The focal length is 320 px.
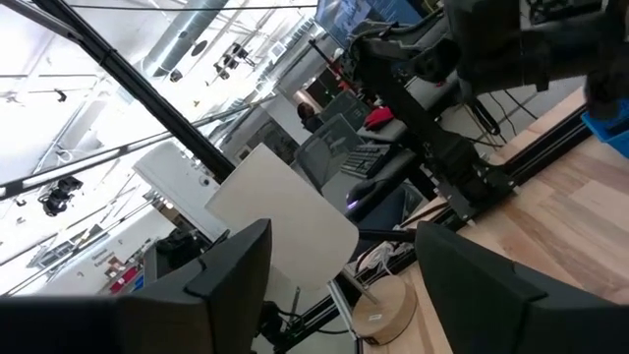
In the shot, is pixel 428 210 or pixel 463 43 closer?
pixel 463 43

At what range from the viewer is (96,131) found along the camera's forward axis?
152.70 inches

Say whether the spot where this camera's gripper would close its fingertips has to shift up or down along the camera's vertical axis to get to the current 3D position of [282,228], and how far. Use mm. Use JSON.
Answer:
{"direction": "down", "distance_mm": 64}

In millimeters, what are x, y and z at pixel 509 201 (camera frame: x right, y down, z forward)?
(388, 44, 632)

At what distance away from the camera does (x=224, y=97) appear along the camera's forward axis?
493.9 centimetres

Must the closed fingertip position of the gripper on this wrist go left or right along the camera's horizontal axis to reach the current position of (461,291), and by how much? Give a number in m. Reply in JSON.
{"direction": "right", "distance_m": 0.026}

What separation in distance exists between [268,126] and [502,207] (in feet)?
15.322

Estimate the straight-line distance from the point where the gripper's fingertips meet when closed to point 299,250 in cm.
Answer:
44.2

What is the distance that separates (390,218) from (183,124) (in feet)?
3.865

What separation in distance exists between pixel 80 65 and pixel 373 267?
3732 millimetres

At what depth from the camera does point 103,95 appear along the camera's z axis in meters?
3.667

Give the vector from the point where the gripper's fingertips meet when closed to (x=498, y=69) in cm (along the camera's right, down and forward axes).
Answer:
(17.3, -12.8, 20.7)

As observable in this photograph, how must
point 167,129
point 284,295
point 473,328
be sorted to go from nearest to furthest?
point 473,328, point 167,129, point 284,295

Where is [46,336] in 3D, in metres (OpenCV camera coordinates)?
(-0.030, 0.018, 0.036)

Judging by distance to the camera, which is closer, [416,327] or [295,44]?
[416,327]

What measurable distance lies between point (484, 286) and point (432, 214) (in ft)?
2.509

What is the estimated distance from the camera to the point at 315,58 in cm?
500.9

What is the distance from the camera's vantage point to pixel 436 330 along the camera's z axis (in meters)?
0.525

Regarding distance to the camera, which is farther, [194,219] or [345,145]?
[194,219]

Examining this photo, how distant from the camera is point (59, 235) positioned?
4.269 meters

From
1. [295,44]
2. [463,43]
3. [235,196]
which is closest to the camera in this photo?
[463,43]

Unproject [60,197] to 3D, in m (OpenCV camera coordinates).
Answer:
(-3.408, 0.243, 4.240)

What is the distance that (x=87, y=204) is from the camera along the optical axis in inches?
173.94

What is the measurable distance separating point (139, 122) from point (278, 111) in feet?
6.543

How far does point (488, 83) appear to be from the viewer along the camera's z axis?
329 mm

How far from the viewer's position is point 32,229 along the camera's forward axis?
4.144 m

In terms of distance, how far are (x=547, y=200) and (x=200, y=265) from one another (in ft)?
2.146
